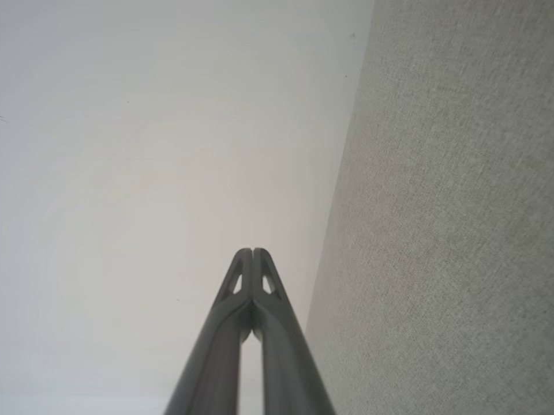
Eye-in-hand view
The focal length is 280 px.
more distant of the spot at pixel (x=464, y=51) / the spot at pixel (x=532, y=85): The spot at pixel (x=464, y=51)
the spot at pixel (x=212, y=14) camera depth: 512 millimetres
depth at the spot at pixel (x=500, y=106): 147 millimetres
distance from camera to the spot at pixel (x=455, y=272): 168 millimetres
